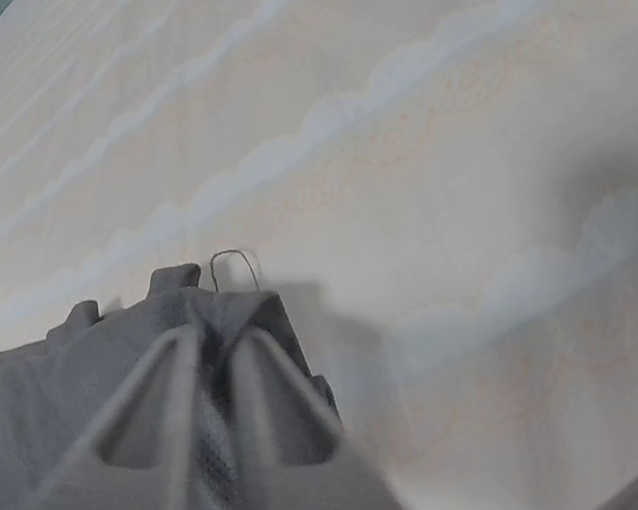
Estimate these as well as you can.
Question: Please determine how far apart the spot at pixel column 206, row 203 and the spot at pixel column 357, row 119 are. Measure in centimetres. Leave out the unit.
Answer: 6.6

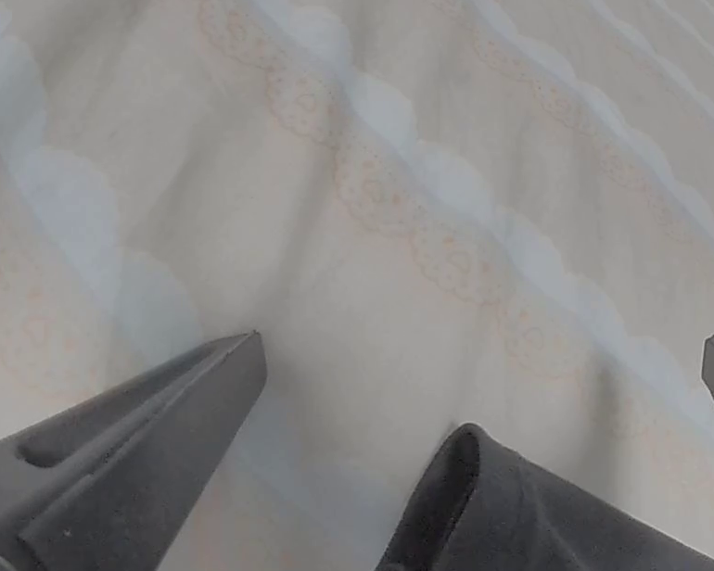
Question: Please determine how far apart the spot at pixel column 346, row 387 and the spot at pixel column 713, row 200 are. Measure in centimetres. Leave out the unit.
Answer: 17.0

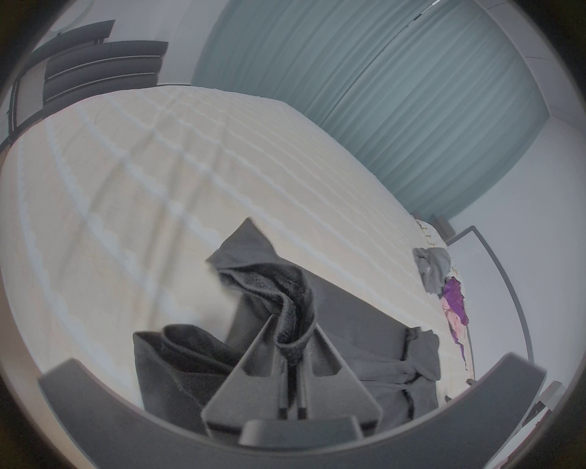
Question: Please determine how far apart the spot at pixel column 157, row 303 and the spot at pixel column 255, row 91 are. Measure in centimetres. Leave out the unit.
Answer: 177.9

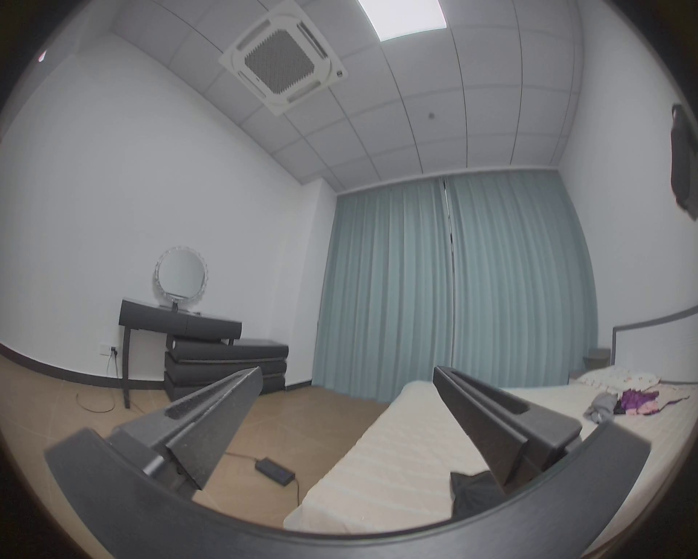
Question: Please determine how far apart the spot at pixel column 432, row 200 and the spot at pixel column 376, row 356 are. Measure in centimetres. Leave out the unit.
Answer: 202.2

